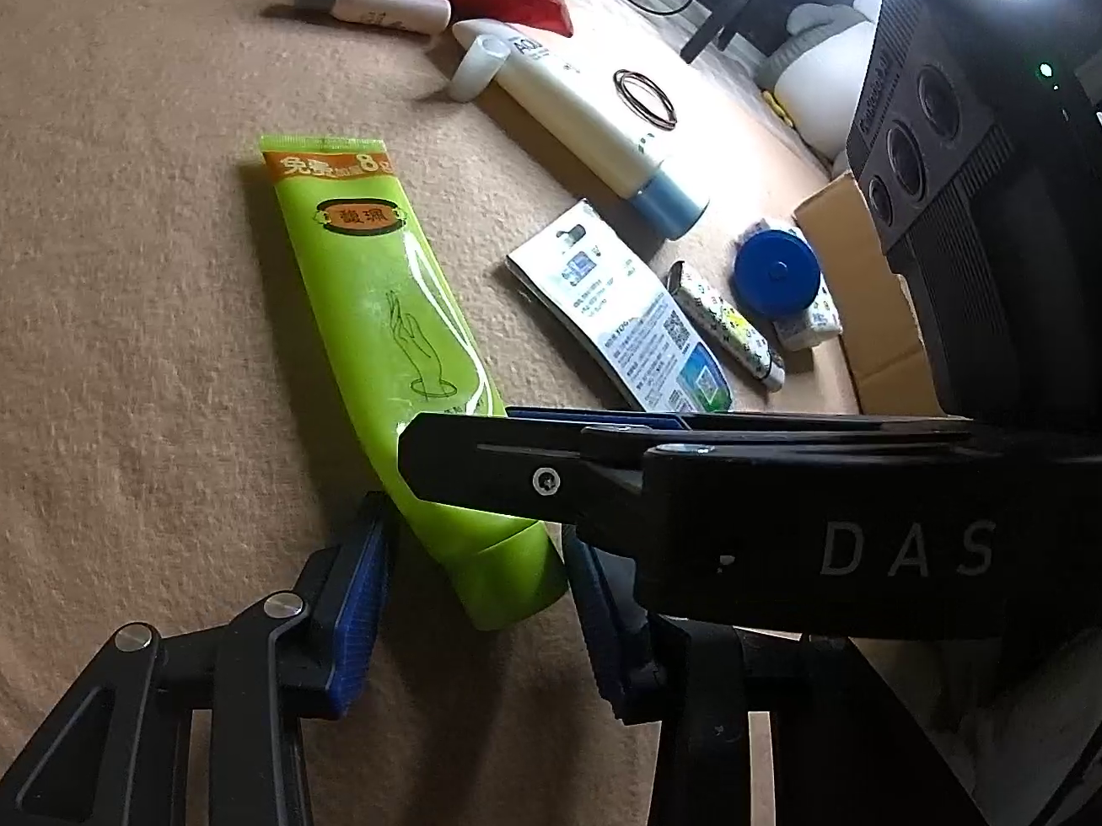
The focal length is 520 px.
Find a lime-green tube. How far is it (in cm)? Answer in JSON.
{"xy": [385, 310], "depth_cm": 13.1}
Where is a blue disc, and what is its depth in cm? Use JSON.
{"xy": [774, 265], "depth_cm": 24.0}
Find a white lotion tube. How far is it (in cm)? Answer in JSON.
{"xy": [629, 154], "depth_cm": 20.5}
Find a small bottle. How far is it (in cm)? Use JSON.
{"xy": [357, 2], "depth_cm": 17.9}
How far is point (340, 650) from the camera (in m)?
0.070
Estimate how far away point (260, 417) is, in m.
0.120
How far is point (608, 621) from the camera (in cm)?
7.7
